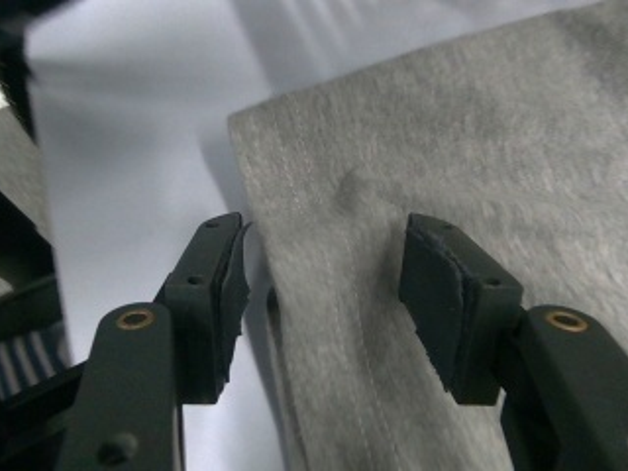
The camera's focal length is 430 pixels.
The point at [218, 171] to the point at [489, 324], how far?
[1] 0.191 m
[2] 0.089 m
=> 2
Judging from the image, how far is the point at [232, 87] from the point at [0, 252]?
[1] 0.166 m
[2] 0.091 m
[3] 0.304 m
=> 3
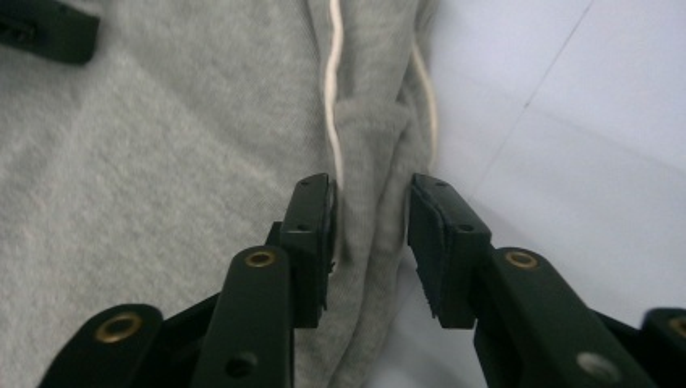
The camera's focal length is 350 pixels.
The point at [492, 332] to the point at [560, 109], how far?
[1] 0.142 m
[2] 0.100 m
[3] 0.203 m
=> 2
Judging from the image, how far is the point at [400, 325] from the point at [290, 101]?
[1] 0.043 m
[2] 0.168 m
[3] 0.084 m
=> 3
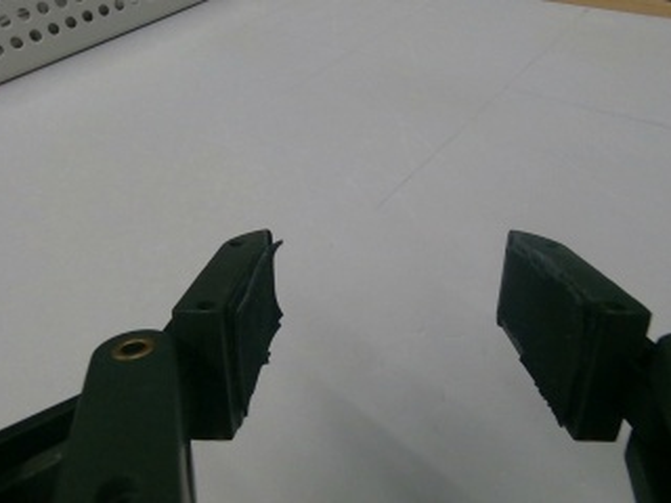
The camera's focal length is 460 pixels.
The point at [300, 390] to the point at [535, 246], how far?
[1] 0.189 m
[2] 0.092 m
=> 2
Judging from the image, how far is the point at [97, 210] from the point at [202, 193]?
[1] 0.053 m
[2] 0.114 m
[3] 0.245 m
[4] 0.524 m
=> 1
